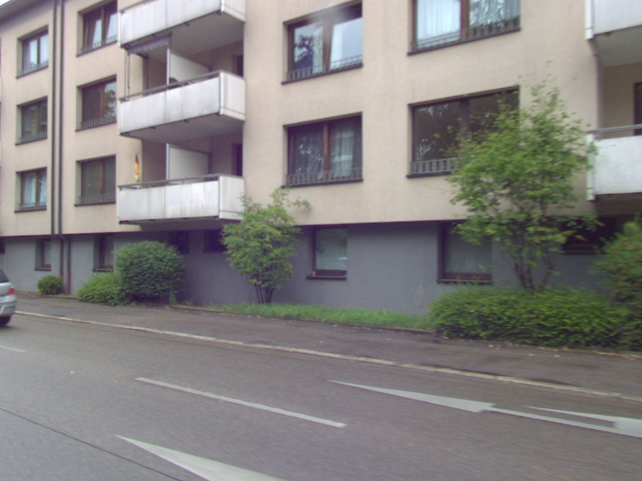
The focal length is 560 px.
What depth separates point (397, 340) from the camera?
1067cm

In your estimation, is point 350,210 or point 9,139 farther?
point 9,139

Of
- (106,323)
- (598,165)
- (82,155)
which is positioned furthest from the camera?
(82,155)

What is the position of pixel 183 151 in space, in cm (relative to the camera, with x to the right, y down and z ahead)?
(-418, -262, 1651)

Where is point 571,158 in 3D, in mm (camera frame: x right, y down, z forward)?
(4148, -1335, 10029)

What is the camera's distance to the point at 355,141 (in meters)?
14.5

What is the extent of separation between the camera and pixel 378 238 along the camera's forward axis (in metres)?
13.9

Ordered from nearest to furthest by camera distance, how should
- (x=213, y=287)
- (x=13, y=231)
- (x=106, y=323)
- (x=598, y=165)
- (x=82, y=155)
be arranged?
(x=598, y=165), (x=106, y=323), (x=213, y=287), (x=82, y=155), (x=13, y=231)

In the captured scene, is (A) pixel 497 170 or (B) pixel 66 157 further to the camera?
(B) pixel 66 157

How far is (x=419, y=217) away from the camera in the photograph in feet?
42.5

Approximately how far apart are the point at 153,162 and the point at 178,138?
1.36 meters

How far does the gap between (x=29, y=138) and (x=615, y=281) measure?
869 inches

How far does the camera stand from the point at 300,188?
14595 millimetres

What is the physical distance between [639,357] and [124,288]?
43.3 ft

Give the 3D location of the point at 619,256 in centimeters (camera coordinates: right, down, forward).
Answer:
(474, 25, 968)

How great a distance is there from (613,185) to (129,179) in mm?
13858

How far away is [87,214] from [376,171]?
11333 millimetres

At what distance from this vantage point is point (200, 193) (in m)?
15.1

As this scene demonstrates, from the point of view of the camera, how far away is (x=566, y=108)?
37.5 ft

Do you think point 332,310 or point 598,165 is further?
point 332,310

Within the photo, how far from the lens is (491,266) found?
1310 centimetres

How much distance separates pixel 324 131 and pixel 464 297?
5762 mm

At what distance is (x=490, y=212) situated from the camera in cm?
1204
